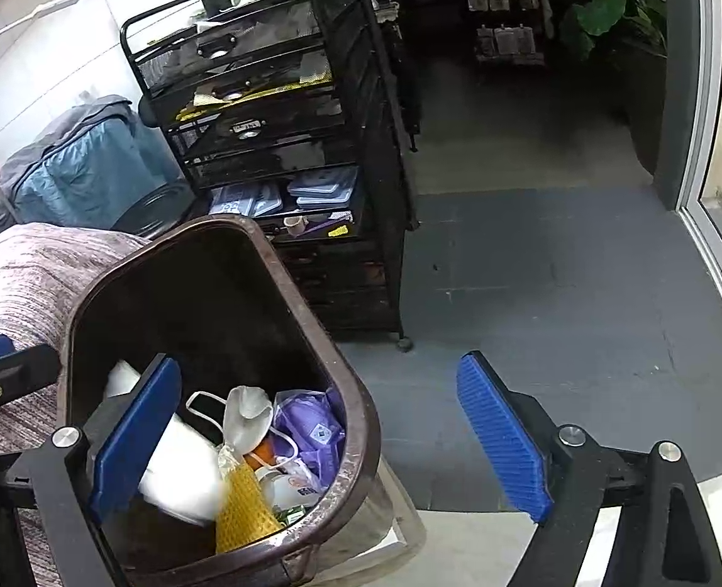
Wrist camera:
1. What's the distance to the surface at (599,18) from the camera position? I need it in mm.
1046 mm
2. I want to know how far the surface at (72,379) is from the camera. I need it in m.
0.242 m
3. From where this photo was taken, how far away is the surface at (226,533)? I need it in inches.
11.6 in
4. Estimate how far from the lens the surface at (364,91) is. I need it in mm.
622 mm
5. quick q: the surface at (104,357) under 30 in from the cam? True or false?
True
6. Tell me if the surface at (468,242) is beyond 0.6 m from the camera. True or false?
True
